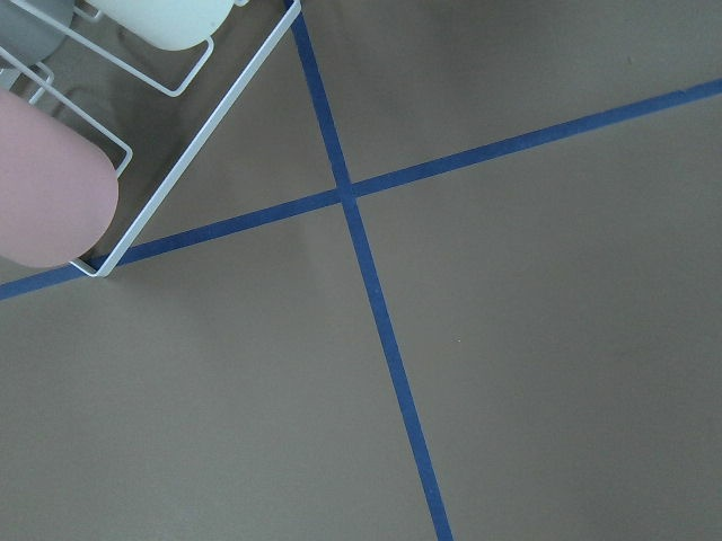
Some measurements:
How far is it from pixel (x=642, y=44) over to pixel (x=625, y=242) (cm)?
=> 13.2 cm
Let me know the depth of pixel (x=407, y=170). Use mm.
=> 347 mm
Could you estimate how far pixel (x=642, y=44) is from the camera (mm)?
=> 346 mm
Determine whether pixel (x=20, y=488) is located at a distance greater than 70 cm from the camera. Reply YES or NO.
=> NO
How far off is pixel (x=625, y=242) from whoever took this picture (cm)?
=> 34.6 cm
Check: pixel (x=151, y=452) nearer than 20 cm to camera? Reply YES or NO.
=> NO
